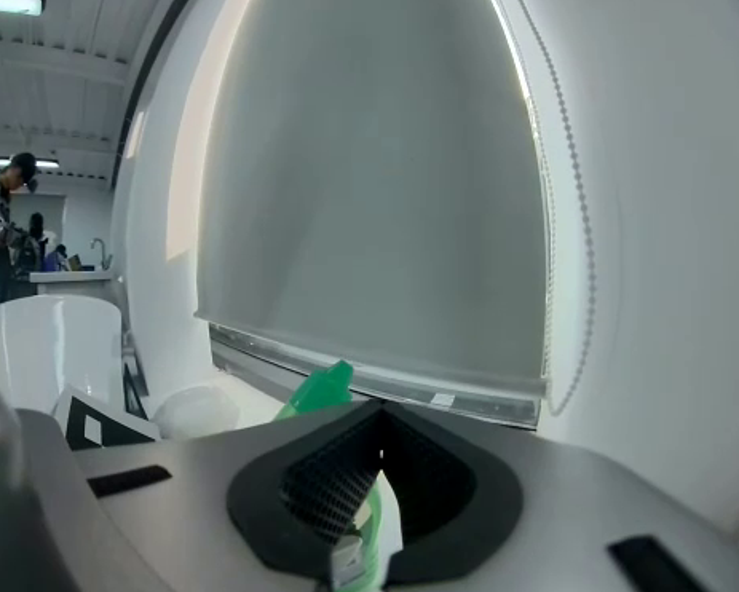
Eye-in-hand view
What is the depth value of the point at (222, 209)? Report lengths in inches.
About 18.6 in.

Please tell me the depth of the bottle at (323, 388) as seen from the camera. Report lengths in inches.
I'd estimate 6.0 in.

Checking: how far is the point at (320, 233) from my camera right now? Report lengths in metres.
Roughly 0.315 m.

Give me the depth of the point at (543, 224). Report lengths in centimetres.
About 17.5 cm.

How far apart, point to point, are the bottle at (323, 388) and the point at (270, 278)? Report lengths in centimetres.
Looks like 28.0 cm.

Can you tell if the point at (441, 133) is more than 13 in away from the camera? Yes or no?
no

